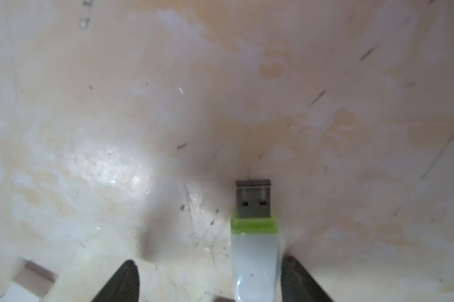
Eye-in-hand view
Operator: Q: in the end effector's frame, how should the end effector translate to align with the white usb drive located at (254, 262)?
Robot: right: 17 millimetres, up: 8 millimetres
